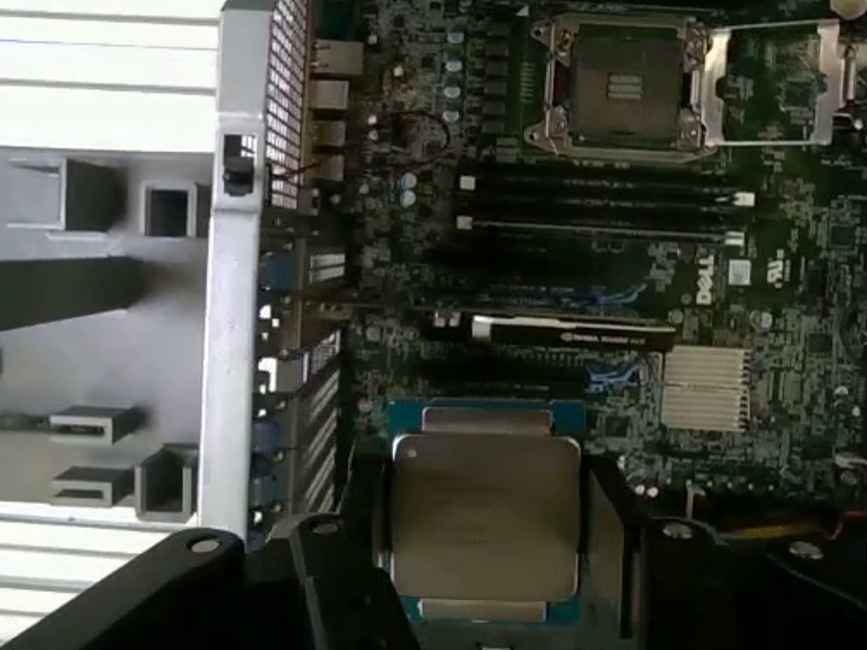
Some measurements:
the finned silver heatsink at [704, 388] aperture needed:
0.05 m
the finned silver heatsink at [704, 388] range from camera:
0.36 m
